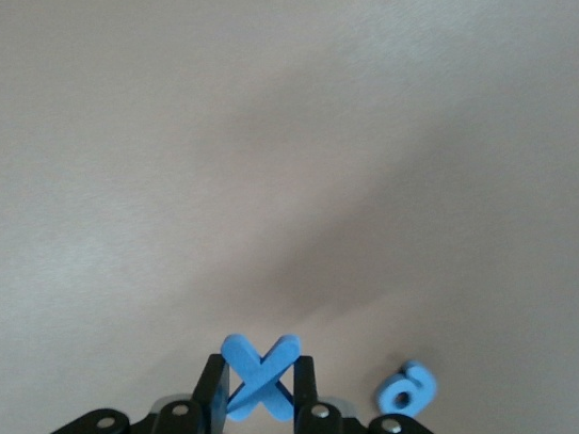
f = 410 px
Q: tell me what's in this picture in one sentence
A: a black gripper is holding a blue letter x over a plain greyish surface, with another small blue piece lying nearby.
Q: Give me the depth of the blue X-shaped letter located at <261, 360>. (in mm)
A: 152 mm
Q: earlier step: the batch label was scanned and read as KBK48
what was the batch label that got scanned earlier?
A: the batch label was KBK48.
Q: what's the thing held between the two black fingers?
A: it's a blue letter x.
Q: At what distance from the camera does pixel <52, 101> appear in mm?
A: 203 mm
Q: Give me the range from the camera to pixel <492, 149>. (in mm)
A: 225 mm
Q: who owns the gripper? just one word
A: unknown
